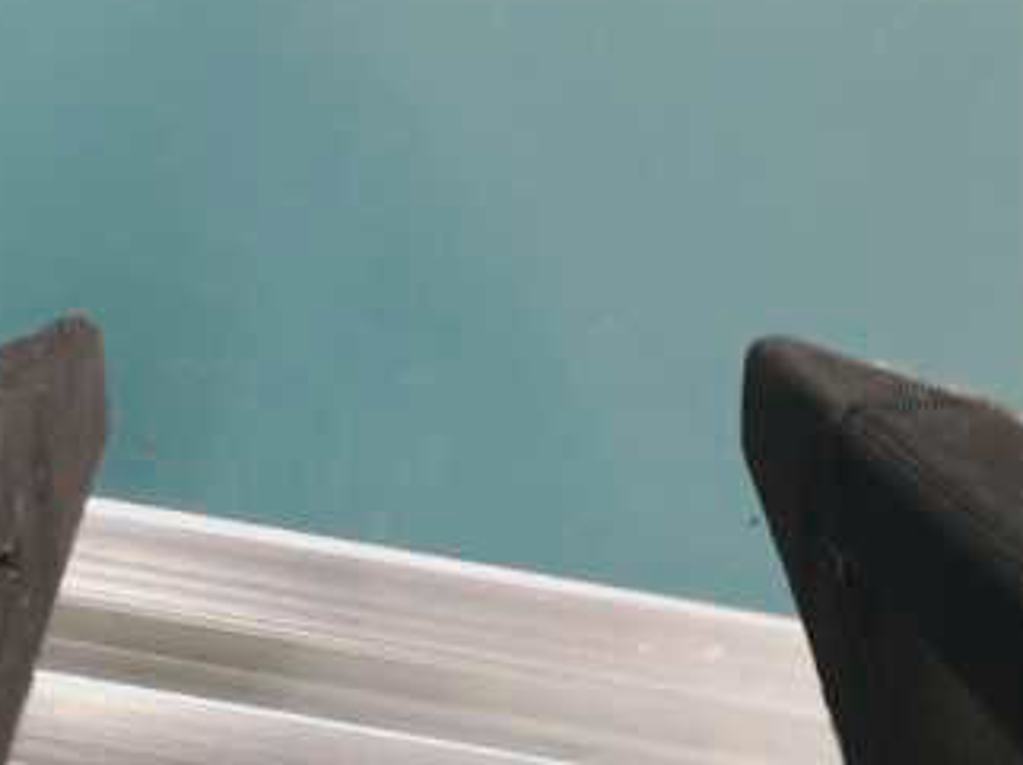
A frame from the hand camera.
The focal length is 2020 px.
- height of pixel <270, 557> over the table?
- roughly 2.9 cm
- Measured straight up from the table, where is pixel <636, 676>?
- roughly 2.9 cm
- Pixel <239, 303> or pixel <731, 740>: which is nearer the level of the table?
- pixel <239, 303>
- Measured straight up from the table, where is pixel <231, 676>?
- roughly 2.8 cm
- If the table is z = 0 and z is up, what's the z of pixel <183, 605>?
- roughly 2.9 cm
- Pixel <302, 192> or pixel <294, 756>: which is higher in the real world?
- pixel <294, 756>
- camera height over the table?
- roughly 23.8 cm
